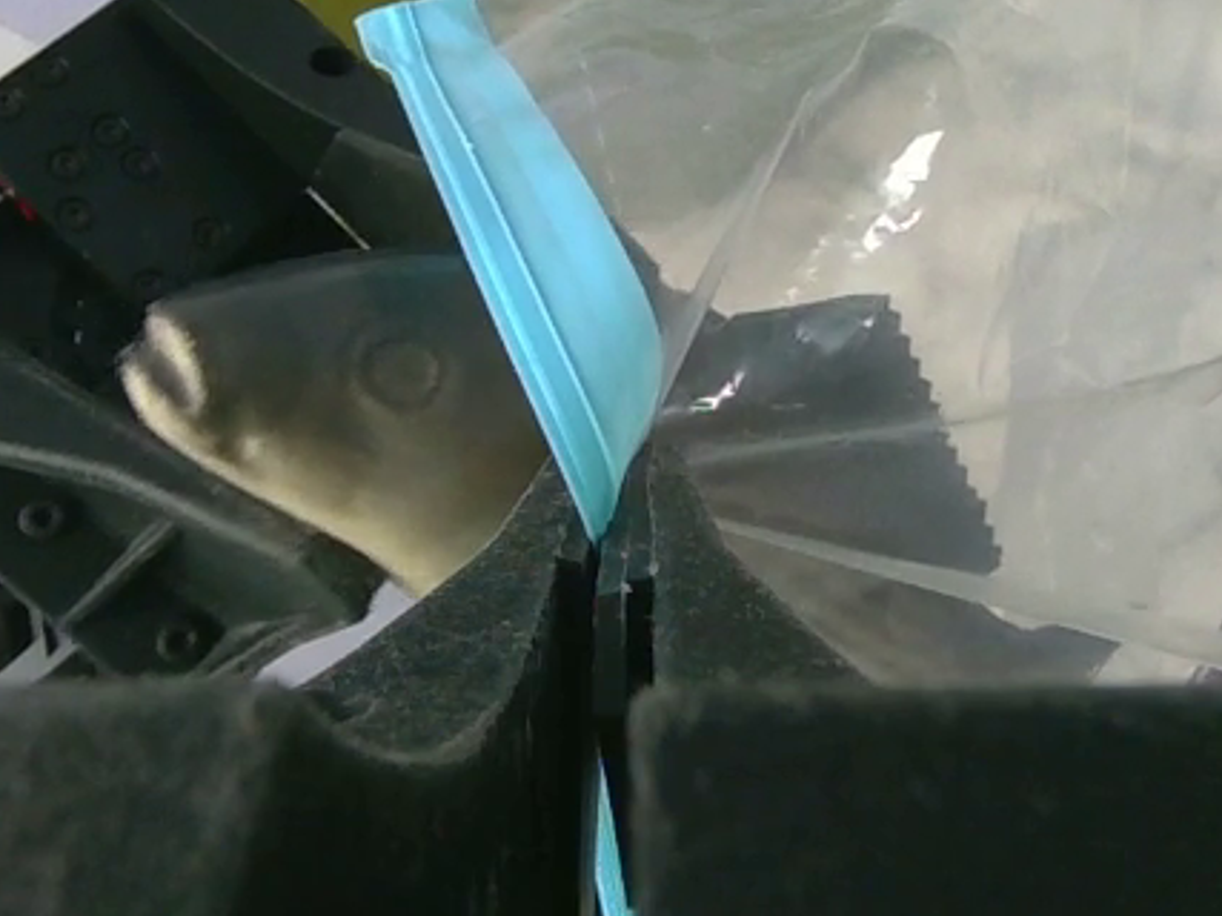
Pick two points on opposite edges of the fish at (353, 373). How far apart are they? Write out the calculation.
Real size ≈ 4.2 cm
Opposite edges: (273, 506), (424, 256)
Size in pixels = √((424 − 273)² + (506 − 256)²) = 292 px
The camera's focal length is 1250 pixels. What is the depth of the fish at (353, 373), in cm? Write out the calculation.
Distance = focal length × real size / size in pixels = 1250 × 4.2 / 292 = 18.0 cm
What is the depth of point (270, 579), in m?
0.172
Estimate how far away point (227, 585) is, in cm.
18.0
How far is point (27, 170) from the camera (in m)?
0.204
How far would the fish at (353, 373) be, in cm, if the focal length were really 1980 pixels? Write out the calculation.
Distance = focal length × real size / size in pixels = 1980 × 4.2 / 292 = 28.5 cm
